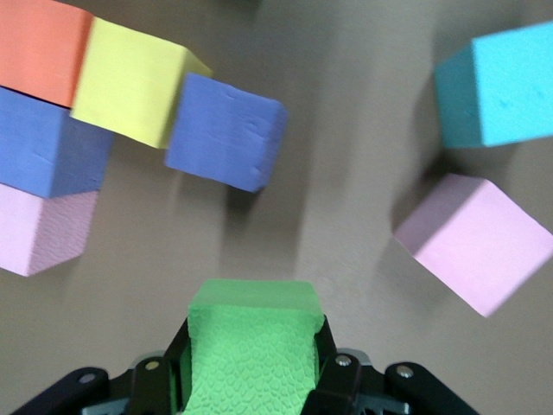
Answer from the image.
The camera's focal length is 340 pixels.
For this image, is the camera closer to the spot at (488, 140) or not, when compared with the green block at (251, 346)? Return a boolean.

False

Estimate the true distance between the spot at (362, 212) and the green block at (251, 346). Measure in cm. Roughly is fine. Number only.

16

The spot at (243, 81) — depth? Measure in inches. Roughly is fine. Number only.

10

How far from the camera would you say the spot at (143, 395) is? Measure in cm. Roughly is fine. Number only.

9

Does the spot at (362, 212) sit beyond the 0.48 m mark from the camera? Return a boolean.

False

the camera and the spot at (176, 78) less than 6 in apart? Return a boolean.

False

